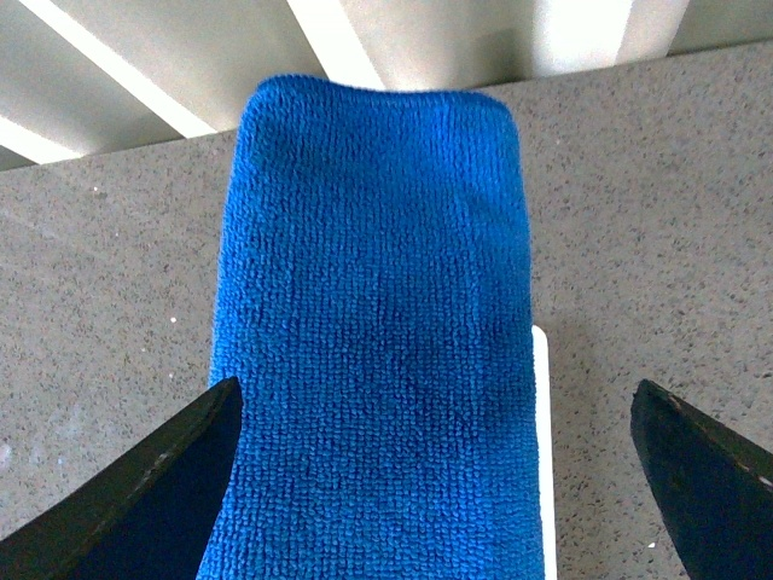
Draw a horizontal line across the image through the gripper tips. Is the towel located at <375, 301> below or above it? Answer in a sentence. In the image, the towel located at <375, 301> is above the gripper tips.
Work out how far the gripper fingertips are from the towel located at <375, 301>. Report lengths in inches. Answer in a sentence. Measured at the fingertips, my distance to the towel located at <375, 301> is 1.6 inches.
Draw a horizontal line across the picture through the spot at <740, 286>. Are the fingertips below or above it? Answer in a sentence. The fingertips appear below the spot at <740, 286> in the picture.
